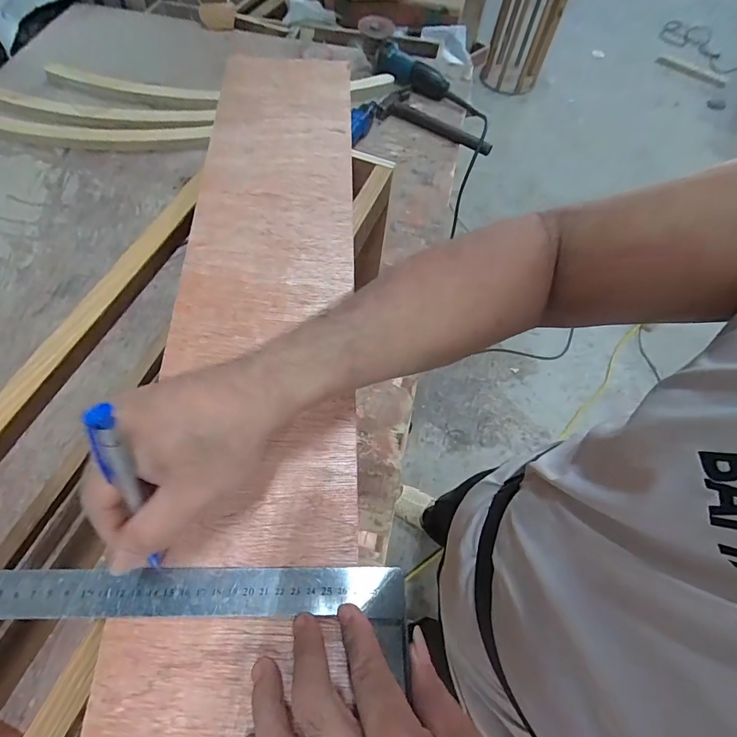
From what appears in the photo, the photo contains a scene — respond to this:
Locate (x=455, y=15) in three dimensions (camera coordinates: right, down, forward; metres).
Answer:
(0.285, -1.174, 1.456)

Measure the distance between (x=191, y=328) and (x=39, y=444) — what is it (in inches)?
18.50

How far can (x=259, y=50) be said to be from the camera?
1.134 metres

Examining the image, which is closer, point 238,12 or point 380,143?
point 380,143

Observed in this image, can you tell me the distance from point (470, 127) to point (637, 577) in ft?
3.431

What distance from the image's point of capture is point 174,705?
0.757ft

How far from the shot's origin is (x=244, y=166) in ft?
1.469

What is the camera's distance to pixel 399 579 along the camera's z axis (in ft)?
0.892

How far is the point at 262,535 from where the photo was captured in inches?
10.96

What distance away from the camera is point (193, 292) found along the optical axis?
1.197 feet

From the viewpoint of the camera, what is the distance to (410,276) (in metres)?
0.271

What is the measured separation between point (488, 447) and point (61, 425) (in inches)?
48.10

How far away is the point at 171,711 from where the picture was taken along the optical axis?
229 millimetres

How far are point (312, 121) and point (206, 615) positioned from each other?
0.492 m

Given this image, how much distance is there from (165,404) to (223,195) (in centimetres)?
29.5

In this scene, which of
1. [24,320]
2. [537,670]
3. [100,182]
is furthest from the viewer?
[100,182]

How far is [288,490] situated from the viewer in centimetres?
29.4

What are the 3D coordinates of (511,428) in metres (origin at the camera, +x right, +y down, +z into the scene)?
(0.499, 0.216, 1.483)

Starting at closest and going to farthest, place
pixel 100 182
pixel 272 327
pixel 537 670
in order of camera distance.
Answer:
pixel 537 670, pixel 272 327, pixel 100 182

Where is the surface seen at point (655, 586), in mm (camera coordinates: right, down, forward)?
(139, 107, 206)

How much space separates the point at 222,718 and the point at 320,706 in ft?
0.251

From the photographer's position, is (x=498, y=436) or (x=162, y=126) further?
(x=498, y=436)

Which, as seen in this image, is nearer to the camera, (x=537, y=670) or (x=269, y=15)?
(x=537, y=670)
